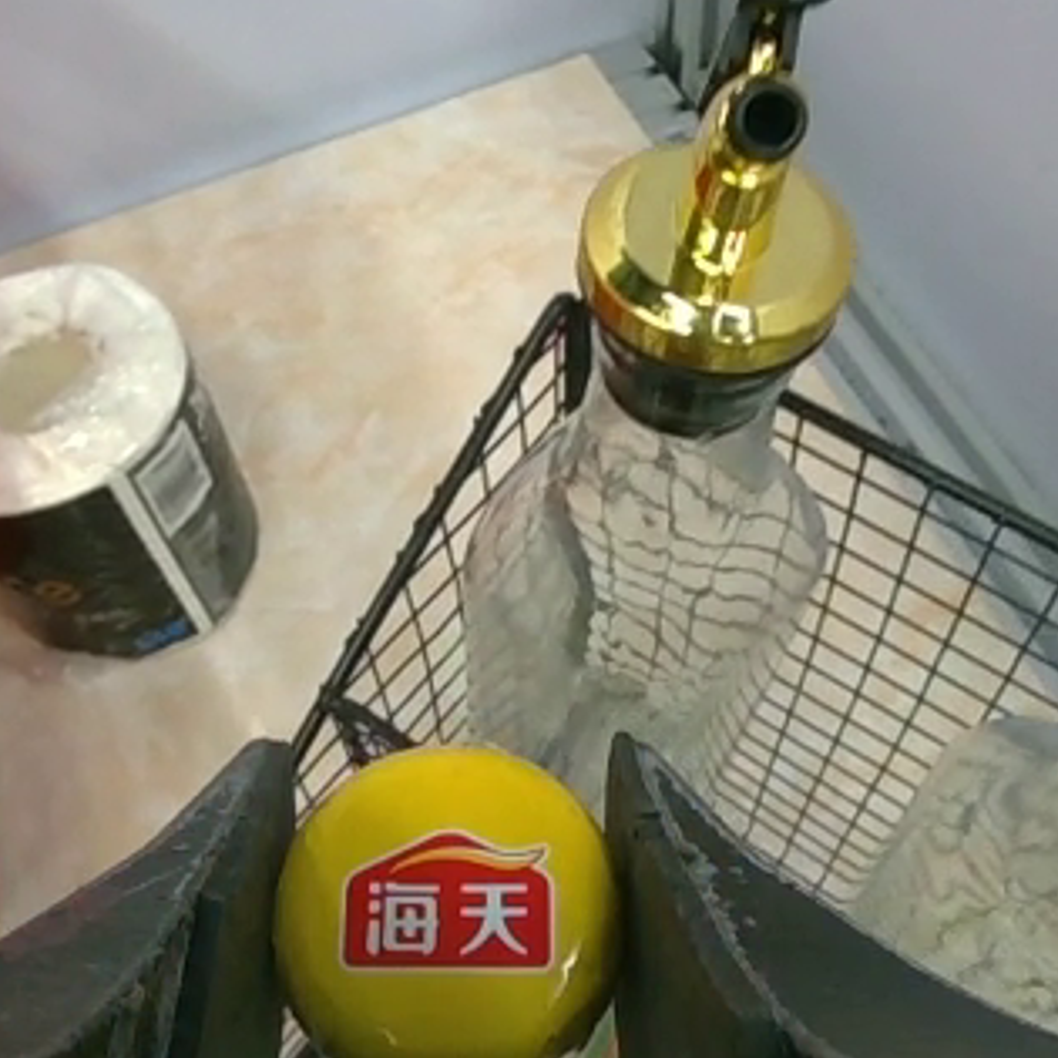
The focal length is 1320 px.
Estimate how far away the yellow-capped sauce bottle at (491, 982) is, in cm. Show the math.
Real size ≈ 2.9 cm
Endpoints: (287, 986), (613, 981)
Apparent size = √((613 - 287)² + (986 - 981)²) = 326 px
Depth = focal length × real size / apparent size = 1320 × 2.9 / 326 = 11.7 cm
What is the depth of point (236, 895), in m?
0.102
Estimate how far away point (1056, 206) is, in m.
0.485
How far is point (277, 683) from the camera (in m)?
0.477
